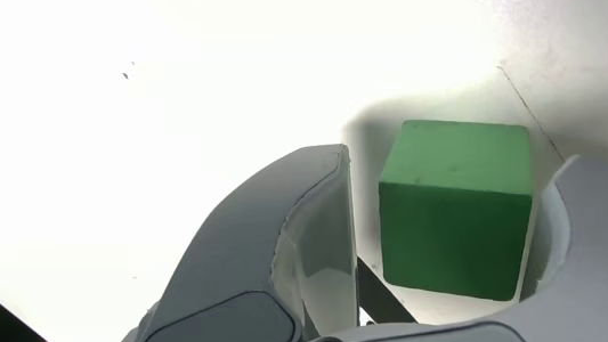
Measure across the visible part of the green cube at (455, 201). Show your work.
True size ~ 5.5 cm
Opposite edges: (448, 294), (461, 122)
Size in pixels = sqrt((461 - 448)**2 + (294 - 122)**2) = 172 px
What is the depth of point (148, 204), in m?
0.220
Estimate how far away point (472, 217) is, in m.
0.119
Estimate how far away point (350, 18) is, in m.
0.140
